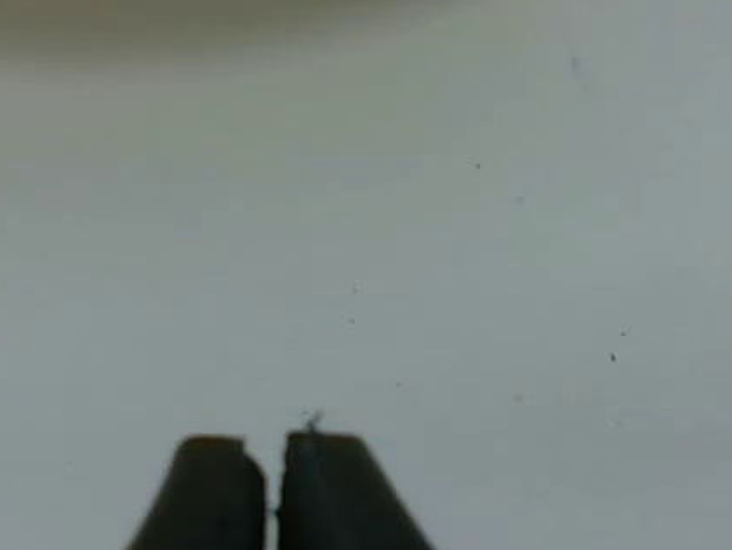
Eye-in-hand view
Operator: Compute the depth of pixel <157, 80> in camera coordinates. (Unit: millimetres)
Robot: 349 mm
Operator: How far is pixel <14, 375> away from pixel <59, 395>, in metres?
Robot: 0.011 m
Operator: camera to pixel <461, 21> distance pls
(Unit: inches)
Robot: 14.4 in
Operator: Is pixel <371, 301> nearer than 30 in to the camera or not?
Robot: Yes
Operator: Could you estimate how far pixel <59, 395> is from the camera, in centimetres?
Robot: 28.4 cm
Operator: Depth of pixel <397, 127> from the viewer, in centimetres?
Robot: 33.9 cm
